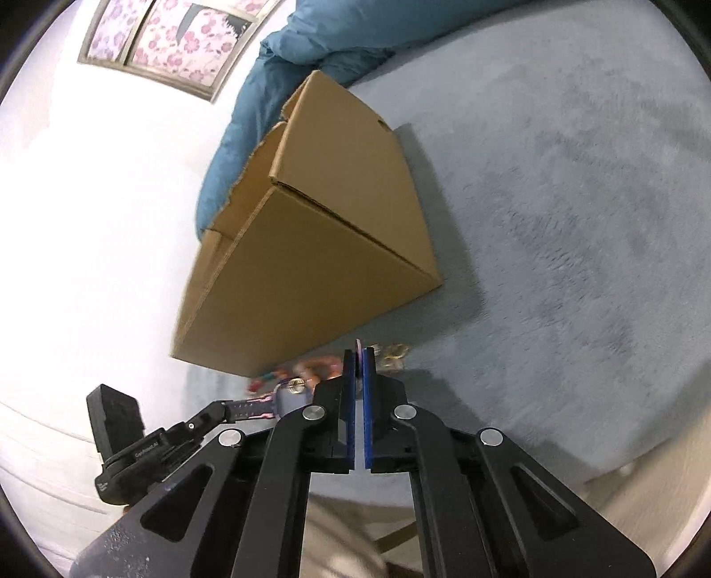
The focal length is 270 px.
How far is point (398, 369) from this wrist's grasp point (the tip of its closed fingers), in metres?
0.039

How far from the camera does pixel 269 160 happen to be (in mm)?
300

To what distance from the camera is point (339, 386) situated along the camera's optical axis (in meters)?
0.097

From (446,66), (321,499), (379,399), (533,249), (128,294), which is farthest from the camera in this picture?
(128,294)

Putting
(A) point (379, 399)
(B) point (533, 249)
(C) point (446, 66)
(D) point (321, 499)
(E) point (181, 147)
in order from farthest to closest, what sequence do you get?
(E) point (181, 147), (C) point (446, 66), (D) point (321, 499), (B) point (533, 249), (A) point (379, 399)

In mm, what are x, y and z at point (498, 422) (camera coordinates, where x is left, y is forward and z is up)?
(-63, 105, -60)

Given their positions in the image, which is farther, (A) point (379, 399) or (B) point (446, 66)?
(B) point (446, 66)

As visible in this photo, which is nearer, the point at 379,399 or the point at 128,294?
the point at 379,399

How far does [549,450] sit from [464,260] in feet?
0.371

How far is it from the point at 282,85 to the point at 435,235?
2.127 feet

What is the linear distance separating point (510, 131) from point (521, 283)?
119mm

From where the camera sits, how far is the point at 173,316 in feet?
4.556

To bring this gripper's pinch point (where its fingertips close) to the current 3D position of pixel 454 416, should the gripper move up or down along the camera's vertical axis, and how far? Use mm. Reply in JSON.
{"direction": "down", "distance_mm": 26}

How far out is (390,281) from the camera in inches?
6.20

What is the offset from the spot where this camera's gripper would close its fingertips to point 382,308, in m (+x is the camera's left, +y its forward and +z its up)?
(-0.012, 0.053, 0.026)

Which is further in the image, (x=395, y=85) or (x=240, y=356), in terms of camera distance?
(x=395, y=85)

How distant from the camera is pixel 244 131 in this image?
59.3 cm

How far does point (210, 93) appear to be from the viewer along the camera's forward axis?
136.8cm

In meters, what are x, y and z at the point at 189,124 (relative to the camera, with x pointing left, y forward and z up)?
(1.333, 1.486, 1.294)

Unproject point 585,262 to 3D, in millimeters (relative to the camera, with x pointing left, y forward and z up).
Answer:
(-103, 95, 14)

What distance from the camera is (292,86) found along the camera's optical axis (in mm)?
536

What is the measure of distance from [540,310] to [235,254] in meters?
0.153

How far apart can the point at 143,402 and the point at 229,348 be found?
1.520 metres

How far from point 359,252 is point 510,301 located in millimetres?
80

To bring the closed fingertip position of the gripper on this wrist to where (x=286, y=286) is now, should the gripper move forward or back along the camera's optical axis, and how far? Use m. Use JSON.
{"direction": "forward", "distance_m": 0.029}

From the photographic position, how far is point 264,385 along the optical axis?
296 mm

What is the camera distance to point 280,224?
0.376 feet
